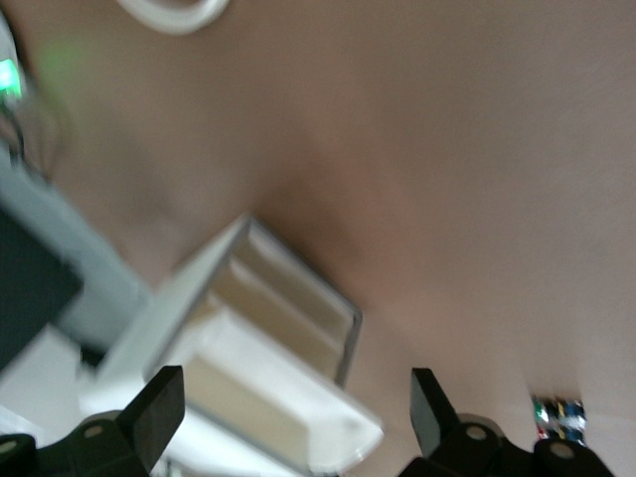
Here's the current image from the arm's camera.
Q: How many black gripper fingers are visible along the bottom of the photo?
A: Two black gripper fingers are visible.
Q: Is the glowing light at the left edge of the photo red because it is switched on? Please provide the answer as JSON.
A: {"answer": "The glowing light at the left edge is green, not red."}
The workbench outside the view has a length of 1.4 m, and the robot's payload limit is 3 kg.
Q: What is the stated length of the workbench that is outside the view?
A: 1.4 m
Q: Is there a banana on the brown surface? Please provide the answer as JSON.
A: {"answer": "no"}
Q: please estimate depth for pixel (x=390, y=376)
A: It's 83.1 centimetres away.
Q: Depth reading at the cabinet seen at (x=249, y=368)?
A: The cabinet seen at (x=249, y=368) sits about 47.9 centimetres away.
